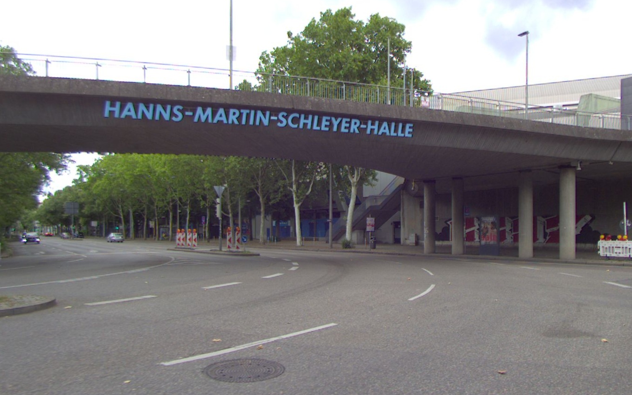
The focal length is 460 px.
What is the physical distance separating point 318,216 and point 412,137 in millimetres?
46537

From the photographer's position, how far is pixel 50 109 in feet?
56.7

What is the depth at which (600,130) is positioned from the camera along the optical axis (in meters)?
23.3

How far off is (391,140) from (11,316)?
16725 millimetres

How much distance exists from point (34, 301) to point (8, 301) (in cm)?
37

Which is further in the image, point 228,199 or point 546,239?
point 228,199

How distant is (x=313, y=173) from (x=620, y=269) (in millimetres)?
40092

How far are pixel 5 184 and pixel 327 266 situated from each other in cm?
2689

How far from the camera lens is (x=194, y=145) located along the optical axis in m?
23.0

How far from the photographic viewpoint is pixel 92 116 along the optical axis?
58.3 feet

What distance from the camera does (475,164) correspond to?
28.1m

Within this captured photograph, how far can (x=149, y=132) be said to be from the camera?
19800 mm

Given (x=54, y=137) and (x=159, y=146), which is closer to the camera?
(x=54, y=137)

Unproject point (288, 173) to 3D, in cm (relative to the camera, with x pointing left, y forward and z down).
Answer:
(346, 5841, -280)

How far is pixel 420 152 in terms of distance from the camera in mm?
24754

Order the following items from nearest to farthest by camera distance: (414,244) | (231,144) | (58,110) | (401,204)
(58,110)
(231,144)
(414,244)
(401,204)

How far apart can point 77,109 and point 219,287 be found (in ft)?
33.9

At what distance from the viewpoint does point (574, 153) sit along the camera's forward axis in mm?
24059

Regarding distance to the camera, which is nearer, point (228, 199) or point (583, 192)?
point (583, 192)

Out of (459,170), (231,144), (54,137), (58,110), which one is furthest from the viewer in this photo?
(459,170)

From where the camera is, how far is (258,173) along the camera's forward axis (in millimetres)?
54419

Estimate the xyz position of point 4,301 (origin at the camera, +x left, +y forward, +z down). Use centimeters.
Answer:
(529, 799, 171)

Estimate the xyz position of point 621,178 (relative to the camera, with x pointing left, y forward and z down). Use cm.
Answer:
(-2107, 3085, -127)
